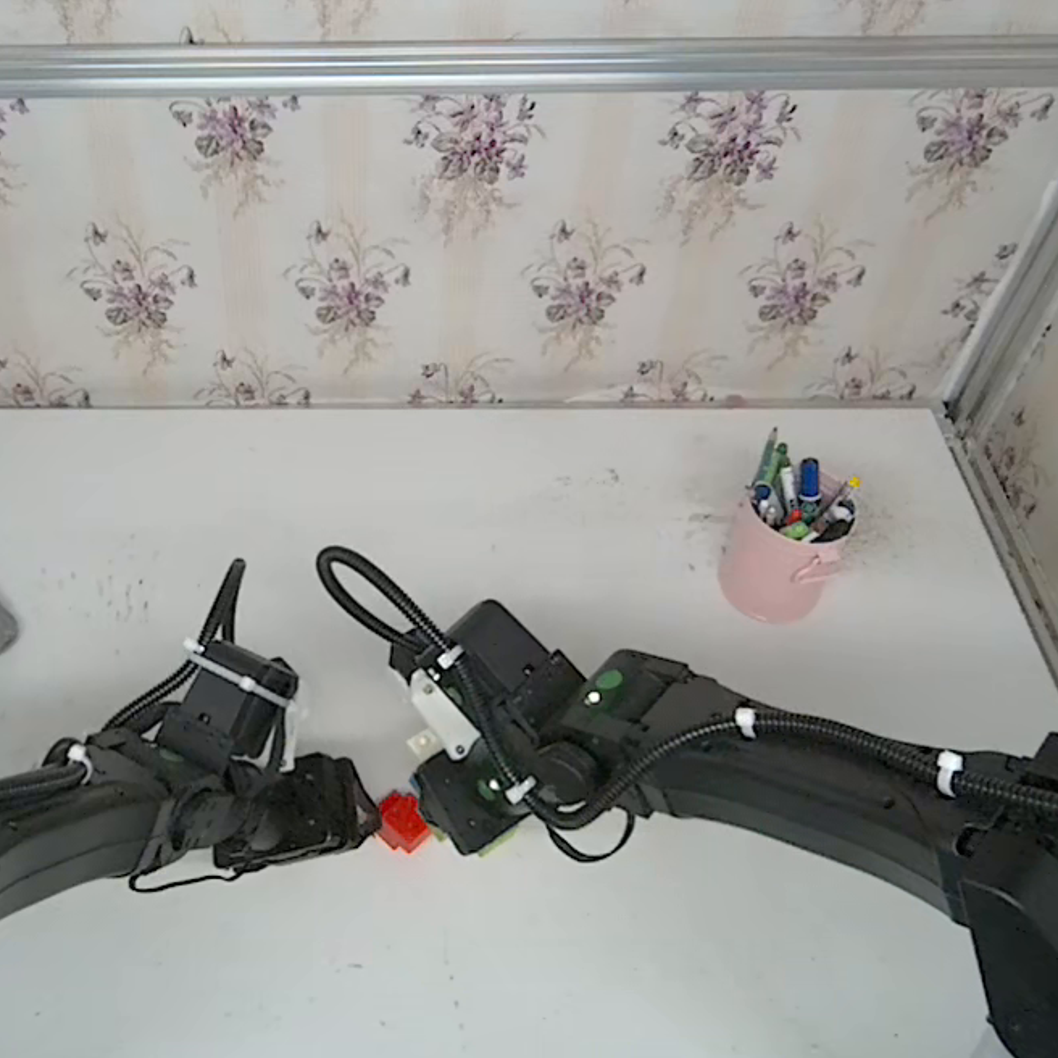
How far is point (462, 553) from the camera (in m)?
1.10
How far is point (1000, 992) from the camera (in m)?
0.48
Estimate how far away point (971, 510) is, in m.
1.15
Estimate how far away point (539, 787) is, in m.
0.65
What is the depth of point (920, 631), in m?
1.07
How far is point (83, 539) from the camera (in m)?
1.12
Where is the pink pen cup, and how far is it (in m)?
(781, 549), 0.981 m
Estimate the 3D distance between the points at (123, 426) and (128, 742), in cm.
57.7
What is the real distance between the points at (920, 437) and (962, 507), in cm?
10.3
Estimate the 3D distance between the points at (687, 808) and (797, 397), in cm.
78.4
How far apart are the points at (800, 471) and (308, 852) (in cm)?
54.0
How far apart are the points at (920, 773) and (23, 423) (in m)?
0.98
